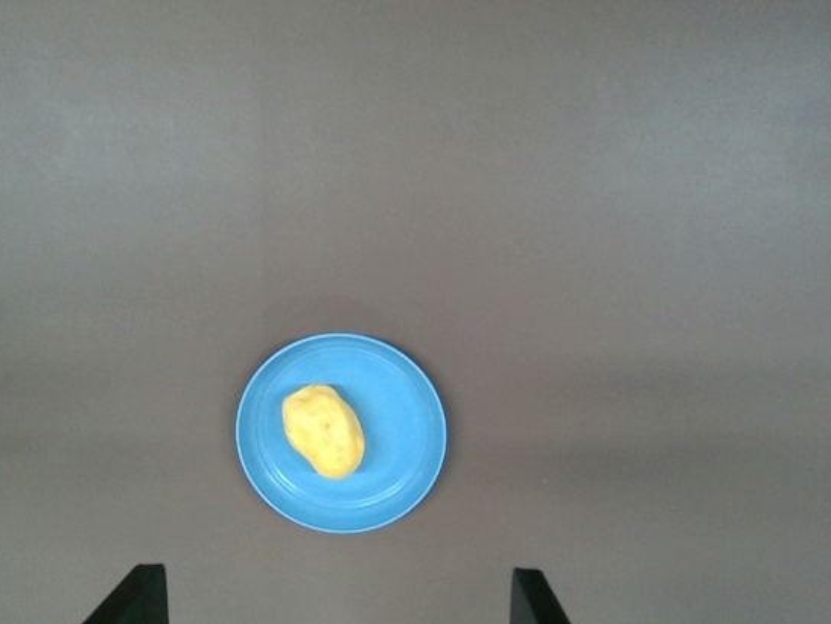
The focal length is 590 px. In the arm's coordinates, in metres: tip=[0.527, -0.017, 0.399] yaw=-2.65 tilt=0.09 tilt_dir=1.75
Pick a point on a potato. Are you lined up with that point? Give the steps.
Potato: pixel (323, 432)
Where the gripper would land: (378, 348)
Error right in the picture ~ -0.048 m
Error up in the picture ~ -0.067 m
Picture right, in the arm's axes = (cos(yaw), sin(yaw)) = (cos(-2.65), sin(-2.65)) = (-0.882, -0.472)
Picture up, in the arm's axes = (-sin(yaw), cos(yaw)) = (0.472, -0.882)
Move = error right * picture right + error up * picture up = -0.048 * (-0.882, -0.472) + (-0.067) * (0.472, -0.882) = (0.011, 0.082) m
New position = tip + move = (0.527, -0.017) + (0.011, 0.082) = (0.538, 0.065) m
Distance to move = sqrt(0.011**2 + 0.082**2) = 0.083 m
Lined up (within 0.02 m)? 0.083 >= 0.02, so no
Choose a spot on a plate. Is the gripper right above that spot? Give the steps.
Plate: pixel (407, 442)
Where the gripper would land: (378, 348)
Error right in the picture ~ 0.026 m
Error up in the picture ~ -0.093 m
Picture right, in the arm's axes = (cos(yaw), sin(yaw)) = (cos(-2.65), sin(-2.65)) = (-0.882, -0.472)
Picture up, in the arm's axes = (-sin(yaw), cos(yaw)) = (0.472, -0.882)
Move = error right * picture right + error up * picture up = 0.026 * (-0.882, -0.472) + (-0.093) * (0.472, -0.882) = (-0.067, 0.070) m
New position = tip + move = (0.527, -0.017) + (-0.067, 0.070) = (0.460, 0.053) m
Distance to move = sqrt((-0.067)**2 + 0.070**2) = 0.097 m
Lined up (within 0.02 m)? 0.097 >= 0.02, so no
